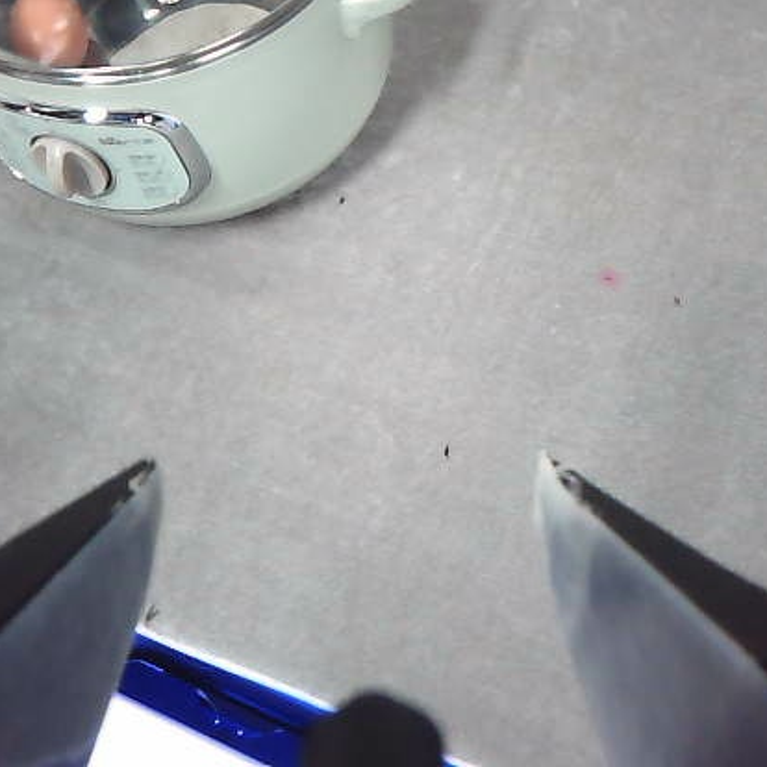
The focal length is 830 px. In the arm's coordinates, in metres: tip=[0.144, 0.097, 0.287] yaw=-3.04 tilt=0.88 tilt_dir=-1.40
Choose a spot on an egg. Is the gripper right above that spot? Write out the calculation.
Egg: at (50, 25)
Spot straight below the gripper: (403, 676)
Offset right in the image ≈ -0.184 m
Offset up in the image ≈ 0.315 m
Image right, in the arm's axes = (cos(yaw), sin(yaw)) = (cos(-3.04), sin(-3.04)) = (-0.995, -0.101)
Image up, in the arm's axes = (-sin(yaw), cos(yaw)) = (0.101, -0.995)
Move = offset right × image right + offset up × image up = -0.184 × (-0.995, -0.101) + 0.315 × (0.101, -0.995) = (0.215, -0.295) m
New position = tip + move = (0.144, 0.097) + (0.215, -0.295) = (0.359, -0.198) m
Distance to move = √(0.215² + (-0.295)²) = 0.365 m
Lined up (within 0.02 m)? 0.365 ≥ 0.02, so no
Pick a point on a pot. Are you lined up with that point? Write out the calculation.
Pot: at (217, 117)
Spot straight below the gripper: (403, 676)
Offset right in the image ≈ -0.082 m
Offset up in the image ≈ 0.232 m
Image right, in the arm's axes = (cos(yaw), sin(yaw)) = (cos(-3.04), sin(-3.04)) = (-0.995, -0.101)
Image up, in the arm's axes = (-sin(yaw), cos(yaw)) = (0.101, -0.995)
Move = offset right × image right + offset up × image up = -0.082 × (-0.995, -0.101) + 0.232 × (0.101, -0.995) = (0.105, -0.223) m
New position = tip + move = (0.144, 0.097) + (0.105, -0.223) = (0.249, -0.126) m
Distance to move = √(0.105² + (-0.223)²) = 0.246 m
Lined up (within 0.02 m)? 0.246 ≥ 0.02, so no
